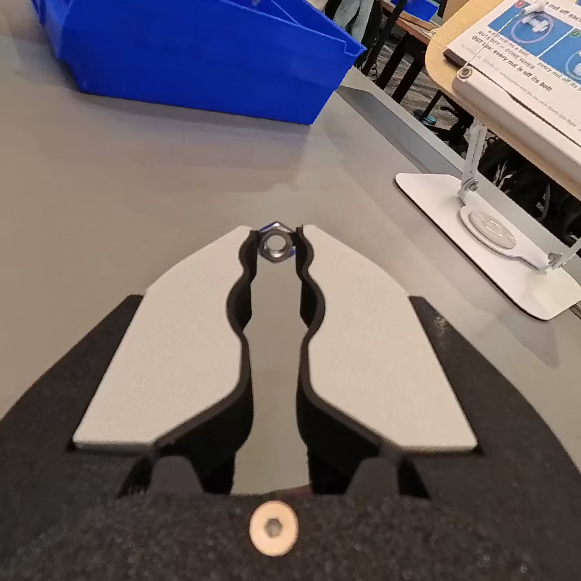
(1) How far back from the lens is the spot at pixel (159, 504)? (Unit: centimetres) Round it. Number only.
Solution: 5
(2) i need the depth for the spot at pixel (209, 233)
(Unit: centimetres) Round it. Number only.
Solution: 27
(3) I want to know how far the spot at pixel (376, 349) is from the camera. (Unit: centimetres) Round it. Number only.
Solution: 8
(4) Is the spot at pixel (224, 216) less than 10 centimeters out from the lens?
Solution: No.
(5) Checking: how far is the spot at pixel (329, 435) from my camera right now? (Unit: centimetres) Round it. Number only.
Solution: 7
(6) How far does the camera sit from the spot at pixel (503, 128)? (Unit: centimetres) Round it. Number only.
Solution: 35
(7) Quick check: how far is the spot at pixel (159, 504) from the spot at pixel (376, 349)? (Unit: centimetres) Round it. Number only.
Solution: 5
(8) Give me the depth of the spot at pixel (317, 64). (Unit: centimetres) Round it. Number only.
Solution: 39
